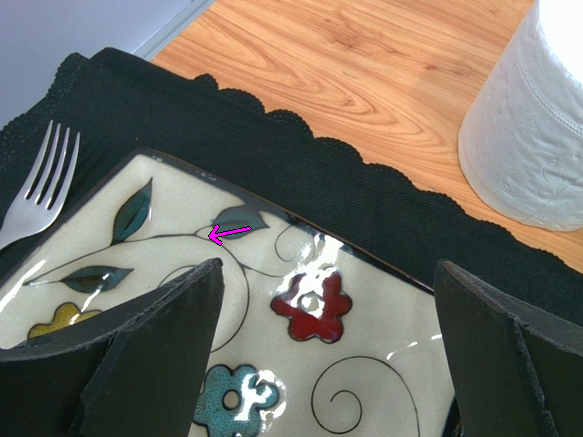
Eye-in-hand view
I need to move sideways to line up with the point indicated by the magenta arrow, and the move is 6.2 cm to the left.
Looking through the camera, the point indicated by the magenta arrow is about 20.7 cm away.
